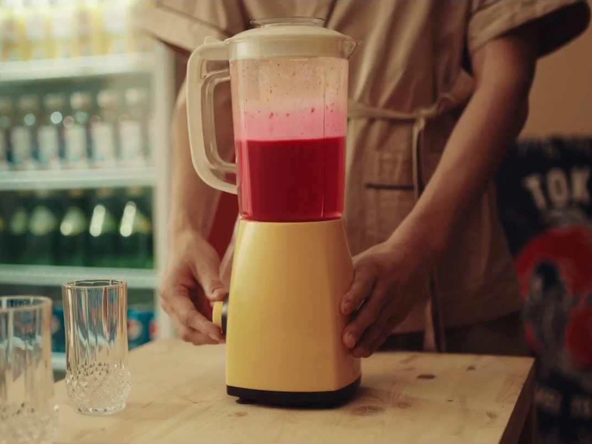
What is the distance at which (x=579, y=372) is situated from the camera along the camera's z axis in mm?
1918

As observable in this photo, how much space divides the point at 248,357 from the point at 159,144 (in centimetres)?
148

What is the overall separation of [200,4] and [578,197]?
124cm

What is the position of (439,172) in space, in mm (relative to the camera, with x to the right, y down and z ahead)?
(202, -69, 1041)

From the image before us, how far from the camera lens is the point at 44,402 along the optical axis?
64cm

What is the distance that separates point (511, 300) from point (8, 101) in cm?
200

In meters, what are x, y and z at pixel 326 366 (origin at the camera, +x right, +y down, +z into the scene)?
(0.03, 0.15, 0.76)

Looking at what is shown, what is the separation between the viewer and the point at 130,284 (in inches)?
92.6

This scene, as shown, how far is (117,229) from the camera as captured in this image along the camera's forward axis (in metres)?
2.46

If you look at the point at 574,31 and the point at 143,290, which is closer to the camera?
the point at 574,31

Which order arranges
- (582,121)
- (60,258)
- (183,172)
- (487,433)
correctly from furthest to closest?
(60,258), (582,121), (183,172), (487,433)

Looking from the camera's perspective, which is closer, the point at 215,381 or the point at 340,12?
the point at 215,381

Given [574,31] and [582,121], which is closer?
[574,31]

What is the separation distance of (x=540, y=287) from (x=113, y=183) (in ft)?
4.29

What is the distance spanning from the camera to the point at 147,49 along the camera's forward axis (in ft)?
7.64

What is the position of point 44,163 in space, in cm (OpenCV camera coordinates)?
(-84, -20, 246)

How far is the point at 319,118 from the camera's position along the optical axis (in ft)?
2.64

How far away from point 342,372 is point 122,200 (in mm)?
1838

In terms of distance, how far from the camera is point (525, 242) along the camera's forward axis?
2.01m

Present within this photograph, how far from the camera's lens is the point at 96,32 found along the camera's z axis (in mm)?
2411

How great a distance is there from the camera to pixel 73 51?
2.45m

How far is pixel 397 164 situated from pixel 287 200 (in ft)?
1.38

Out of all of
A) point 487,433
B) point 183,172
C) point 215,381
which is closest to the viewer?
point 487,433
